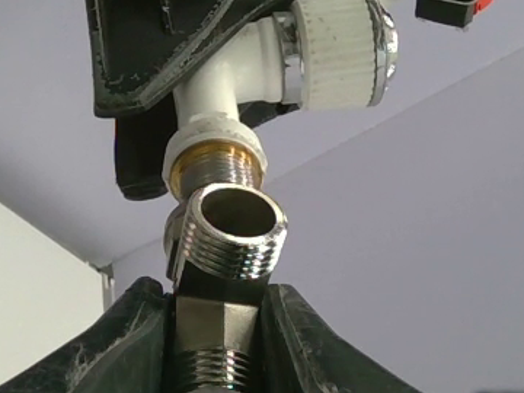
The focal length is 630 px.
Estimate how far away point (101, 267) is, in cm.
111.6
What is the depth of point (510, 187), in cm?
78.1
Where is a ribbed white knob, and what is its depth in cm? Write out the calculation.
Location: (345, 74)
Endpoints: (301, 54), (378, 47)
Apparent span = sqrt((378 - 301)**2 + (54 - 47)**2) = 77 px
Physical span ~ 2.4 cm
Distance from the camera = focal length * physical span / apparent span = 630 * 2.4 / 77 = 19.6 cm
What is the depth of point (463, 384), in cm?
69.7
